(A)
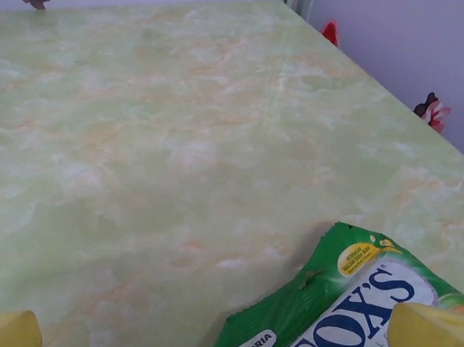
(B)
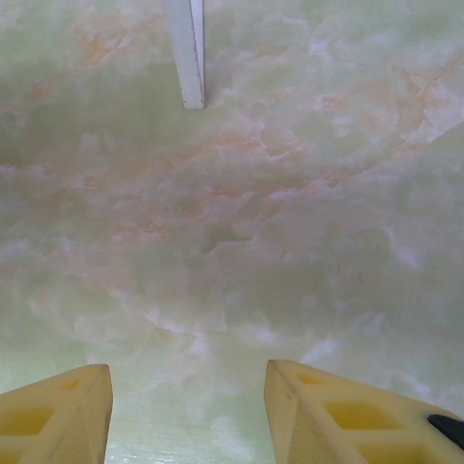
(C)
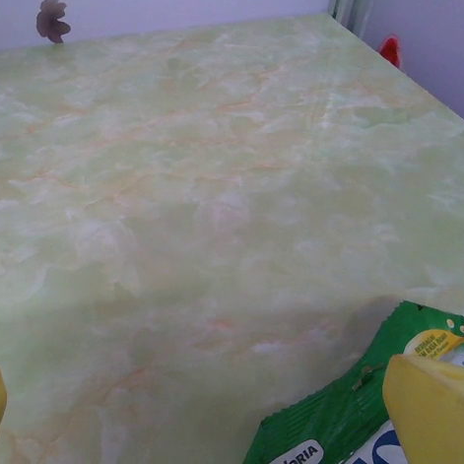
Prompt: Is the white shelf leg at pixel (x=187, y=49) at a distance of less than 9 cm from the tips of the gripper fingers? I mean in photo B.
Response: No.

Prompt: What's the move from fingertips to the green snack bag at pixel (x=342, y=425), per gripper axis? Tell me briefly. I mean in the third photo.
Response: About 5.5 cm right, 5.1 cm down and 2.6 cm forward.

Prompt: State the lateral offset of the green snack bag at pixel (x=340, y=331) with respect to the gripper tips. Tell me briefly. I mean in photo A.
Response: 5.5 cm right, roughly.

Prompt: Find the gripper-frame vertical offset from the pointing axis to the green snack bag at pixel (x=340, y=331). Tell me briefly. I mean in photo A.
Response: A correction of 4.6 cm down.

